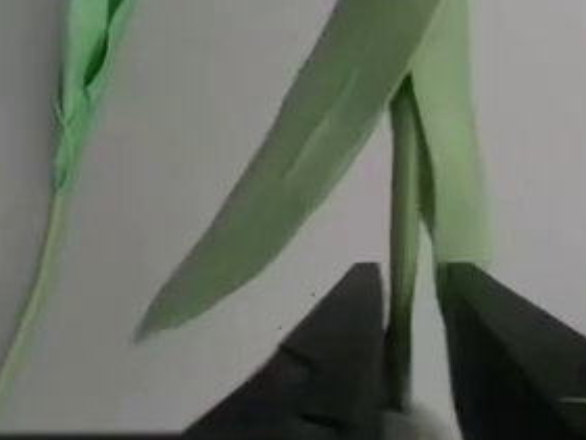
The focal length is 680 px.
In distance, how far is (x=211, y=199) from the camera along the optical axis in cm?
26.4

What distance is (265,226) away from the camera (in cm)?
10.7

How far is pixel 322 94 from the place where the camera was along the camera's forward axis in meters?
0.104

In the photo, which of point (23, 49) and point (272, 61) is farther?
point (272, 61)

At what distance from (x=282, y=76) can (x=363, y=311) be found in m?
0.201

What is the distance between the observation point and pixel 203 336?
260 millimetres

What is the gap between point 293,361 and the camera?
0.073m

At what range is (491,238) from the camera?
300mm

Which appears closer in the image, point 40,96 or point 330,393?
point 330,393

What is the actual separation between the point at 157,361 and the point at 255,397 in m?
0.197

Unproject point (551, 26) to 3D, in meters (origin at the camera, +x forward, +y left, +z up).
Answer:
(0.318, -0.128, 0.096)

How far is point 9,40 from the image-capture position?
24.6cm

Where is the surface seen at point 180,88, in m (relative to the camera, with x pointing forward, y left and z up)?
(0.263, 0.043, 0.051)

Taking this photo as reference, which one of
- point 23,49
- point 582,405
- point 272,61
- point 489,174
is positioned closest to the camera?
point 582,405

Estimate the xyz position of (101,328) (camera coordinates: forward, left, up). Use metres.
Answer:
(0.249, 0.067, -0.038)

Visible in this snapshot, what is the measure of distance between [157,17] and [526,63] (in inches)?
6.77

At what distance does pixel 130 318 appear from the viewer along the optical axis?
0.252m

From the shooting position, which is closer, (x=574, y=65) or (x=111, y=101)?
(x=111, y=101)

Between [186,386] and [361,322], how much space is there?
18.7cm

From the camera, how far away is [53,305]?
0.245 metres

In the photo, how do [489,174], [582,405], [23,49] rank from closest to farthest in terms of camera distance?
[582,405] → [23,49] → [489,174]

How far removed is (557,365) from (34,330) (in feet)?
0.686

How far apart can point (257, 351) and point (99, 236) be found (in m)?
0.073
